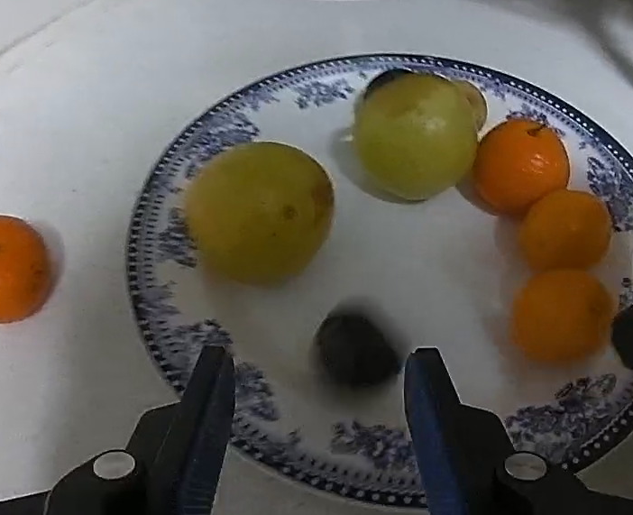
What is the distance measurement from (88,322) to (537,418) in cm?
15.6

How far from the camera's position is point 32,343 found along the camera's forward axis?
18.4 centimetres

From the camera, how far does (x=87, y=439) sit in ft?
0.531

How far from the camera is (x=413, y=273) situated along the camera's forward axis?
0.200m

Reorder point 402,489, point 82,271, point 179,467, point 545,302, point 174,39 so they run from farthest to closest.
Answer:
point 174,39 → point 82,271 → point 545,302 → point 402,489 → point 179,467

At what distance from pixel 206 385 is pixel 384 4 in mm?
315

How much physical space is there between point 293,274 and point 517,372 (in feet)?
0.266

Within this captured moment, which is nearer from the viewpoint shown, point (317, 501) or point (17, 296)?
point (317, 501)

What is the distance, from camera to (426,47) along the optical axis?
30.3 centimetres

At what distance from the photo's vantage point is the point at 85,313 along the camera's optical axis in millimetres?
192

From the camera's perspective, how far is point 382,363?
172 millimetres

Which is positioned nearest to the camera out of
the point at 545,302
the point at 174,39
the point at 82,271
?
the point at 545,302

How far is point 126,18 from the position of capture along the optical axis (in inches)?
13.30

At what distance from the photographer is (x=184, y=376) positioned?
163 millimetres

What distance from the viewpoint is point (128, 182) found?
0.235 meters

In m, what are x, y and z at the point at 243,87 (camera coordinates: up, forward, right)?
(0.089, 0.280, -0.038)

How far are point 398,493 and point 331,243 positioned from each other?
99 mm

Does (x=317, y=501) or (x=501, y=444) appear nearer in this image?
(x=501, y=444)

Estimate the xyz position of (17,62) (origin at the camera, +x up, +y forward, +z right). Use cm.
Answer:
(12.4, 30.8, -19.6)

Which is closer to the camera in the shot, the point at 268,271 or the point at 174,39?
the point at 268,271

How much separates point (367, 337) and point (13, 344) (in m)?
0.130

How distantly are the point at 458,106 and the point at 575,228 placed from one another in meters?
0.062

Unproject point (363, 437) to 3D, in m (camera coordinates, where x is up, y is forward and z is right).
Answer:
(-0.052, 0.153, 0.013)
